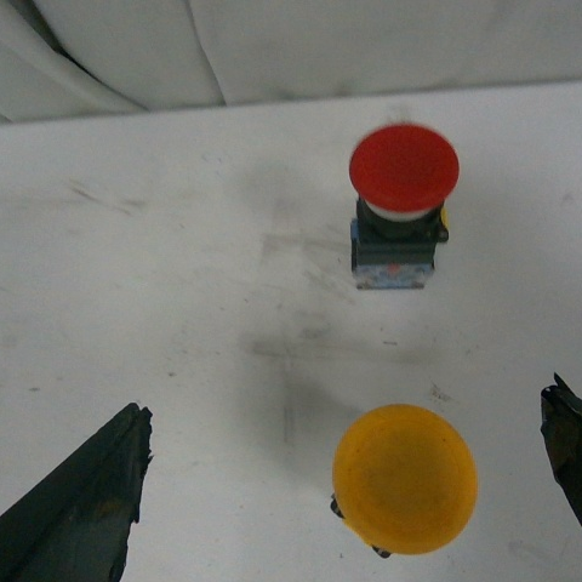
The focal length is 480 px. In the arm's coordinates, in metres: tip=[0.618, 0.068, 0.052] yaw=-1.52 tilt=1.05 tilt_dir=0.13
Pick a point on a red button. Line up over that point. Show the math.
Red button: at (401, 200)
Where the gripper would land: (330, 448)
Offset right in the image ≈ 0.027 m
Offset up in the image ≈ 0.080 m
Image right, in the arm's axes = (cos(yaw), sin(yaw)) = (cos(-1.52), sin(-1.52)) = (0.051, -0.999)
Image up, in the arm's axes = (-sin(yaw), cos(yaw)) = (0.999, 0.051)
Move = offset right × image right + offset up × image up = 0.027 × (0.051, -0.999) + 0.080 × (0.999, 0.051) = (0.081, -0.023) m
New position = tip + move = (0.618, 0.068) + (0.081, -0.023) = (0.699, 0.045) m
Distance to move = √(0.081² + (-0.023)²) = 0.084 m
Lined up before the move (within 0.02 m)? 0.084 ≥ 0.02, so no
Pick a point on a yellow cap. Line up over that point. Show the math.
Yellow cap: at (405, 479)
Where the gripper would land: (330, 448)
Offset right in the image ≈ 0.020 m
Offset up in the image ≈ -0.009 m
Image right, in the arm's axes = (cos(yaw), sin(yaw)) = (cos(-1.52), sin(-1.52)) = (0.051, -0.999)
Image up, in the arm's axes = (-sin(yaw), cos(yaw)) = (0.999, 0.051)
Move = offset right × image right + offset up × image up = 0.020 × (0.051, -0.999) + (-0.009) × (0.999, 0.051) = (-0.008, -0.020) m
New position = tip + move = (0.618, 0.068) + (-0.008, -0.020) = (0.610, 0.048) m
Distance to move = √((-0.008)² + (-0.020)²) = 0.022 m
Lined up before the move (within 0.02 m)? 0.022 ≥ 0.02, so no
